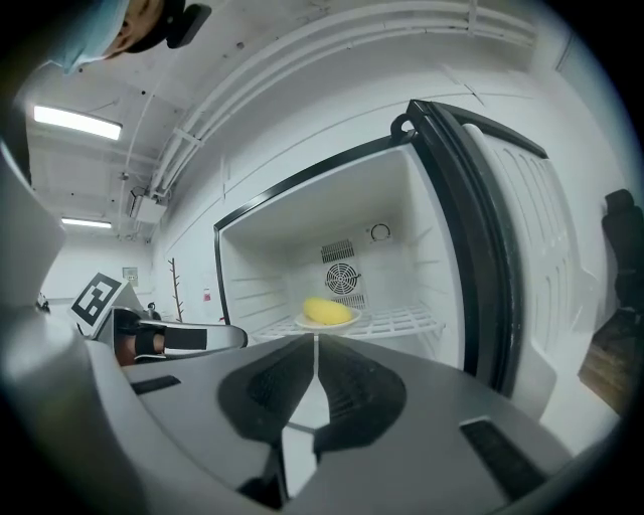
**How far is pixel (223, 273) from me, looking through this camera (inches)? Answer in a sentence.**
The distance between the camera and pixel (223, 273) comes out to 11.3 inches.

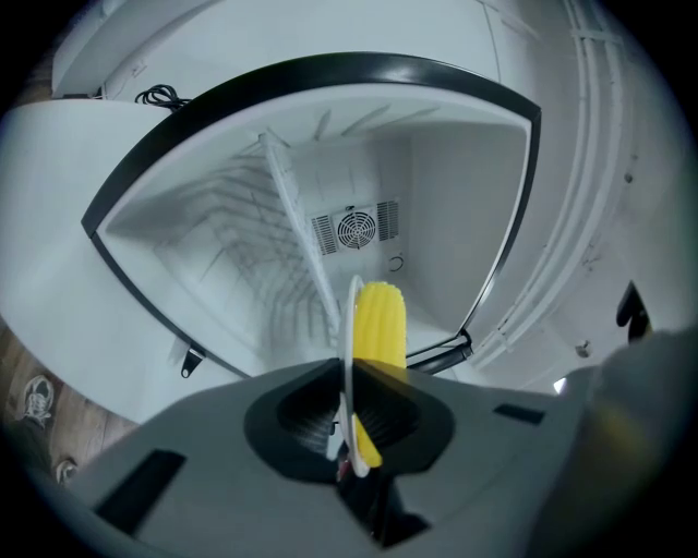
**How far is pixel (397, 179) from me, looking through this camera (inches)? Answer in a sentence.**
The distance between the camera and pixel (397, 179) comes out to 11.1 inches.

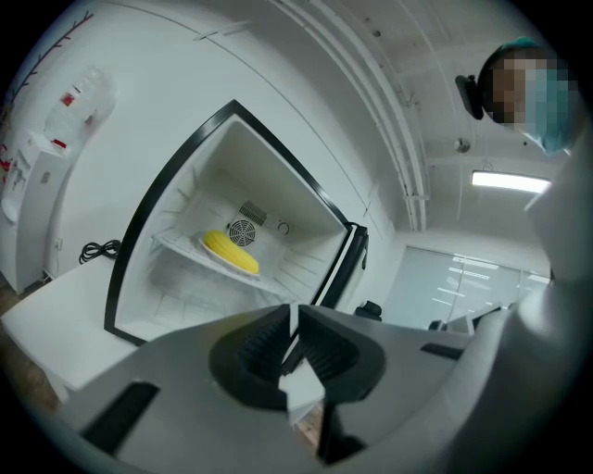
**How far is pixel (388, 228) from me, looking through this camera (inches)? Answer in a sentence.**
The distance between the camera and pixel (388, 228) comes out to 91.3 inches.

